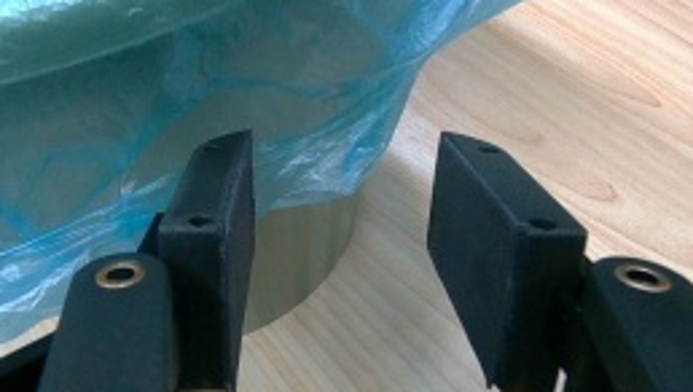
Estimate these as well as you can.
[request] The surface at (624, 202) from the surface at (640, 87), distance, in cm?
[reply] 7.5cm
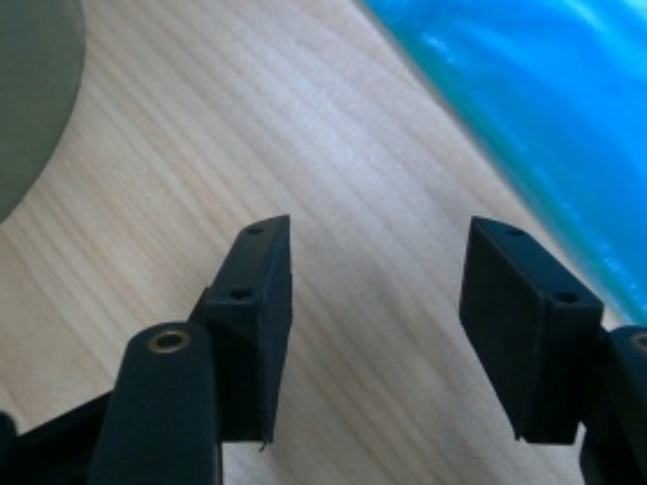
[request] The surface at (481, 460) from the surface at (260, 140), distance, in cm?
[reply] 10.0cm
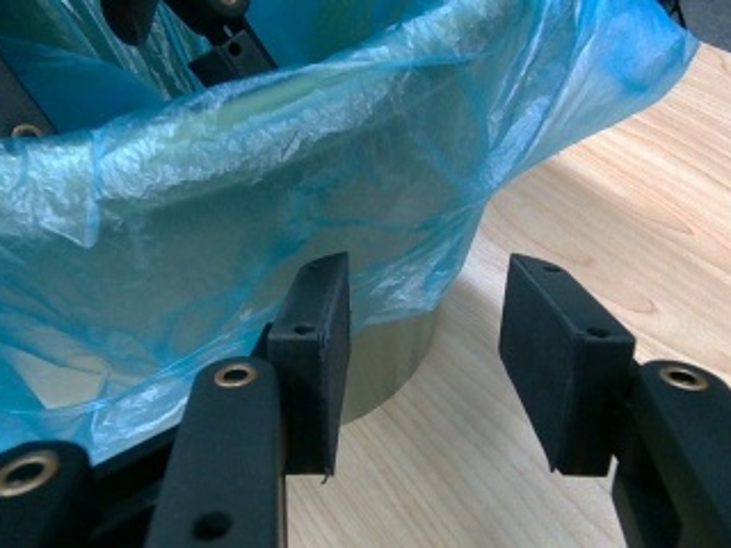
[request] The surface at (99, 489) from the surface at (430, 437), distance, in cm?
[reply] 19.6cm
